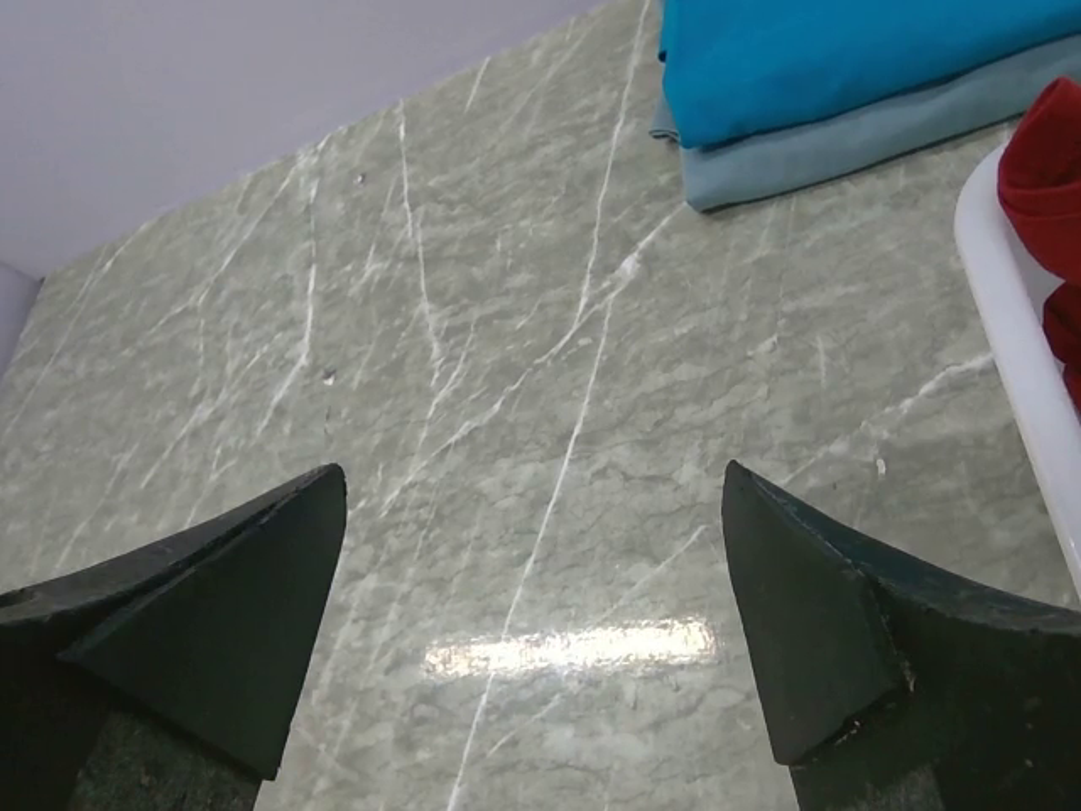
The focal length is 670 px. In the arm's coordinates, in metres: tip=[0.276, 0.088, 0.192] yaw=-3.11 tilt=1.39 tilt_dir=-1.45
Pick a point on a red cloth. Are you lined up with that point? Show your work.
Red cloth: pixel (1041, 159)
Where the gripper would land if lowered straight down: (736, 618)
Gap right in the image ≈ 0.135 m
Gap up in the image ≈ 0.106 m
Image right, in the arm's axes = (cos(yaw), sin(yaw)) = (cos(-3.11), sin(-3.11)) = (-1.000, -0.032)
Image up, in the arm's axes = (-sin(yaw), cos(yaw)) = (0.032, -1.000)
Move = gap right × image right + gap up × image up = 0.135 × (-1.000, -0.032) + 0.106 × (0.032, -1.000) = (-0.132, -0.110) m
Target = tip + move = (0.276, 0.088) + (-0.132, -0.110) = (0.144, -0.022) m
Length of the move = √((-0.132)² + (-0.110)²) = 0.172 m
Lined up (within 0.02 m)? 0.172 ≥ 0.02, so no
